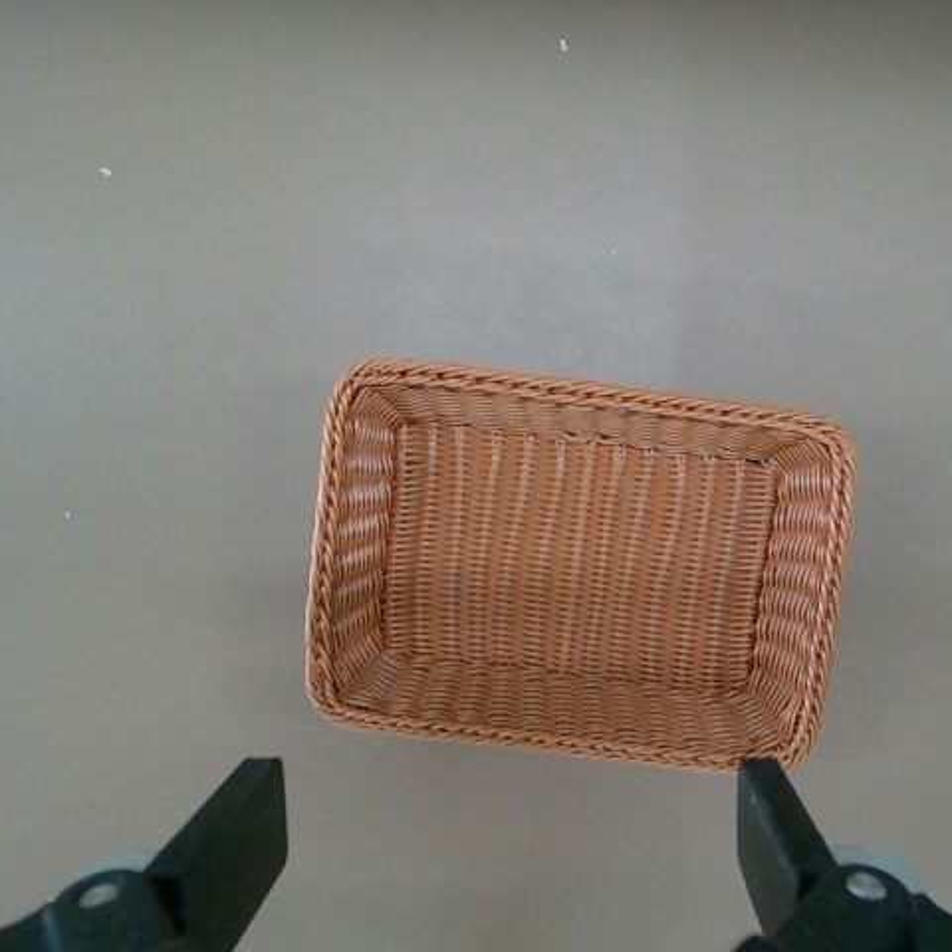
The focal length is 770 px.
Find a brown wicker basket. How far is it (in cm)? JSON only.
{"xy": [576, 566], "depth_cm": 55.8}
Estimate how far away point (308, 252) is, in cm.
54.6
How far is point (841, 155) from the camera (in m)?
0.543
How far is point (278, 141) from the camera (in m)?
0.540
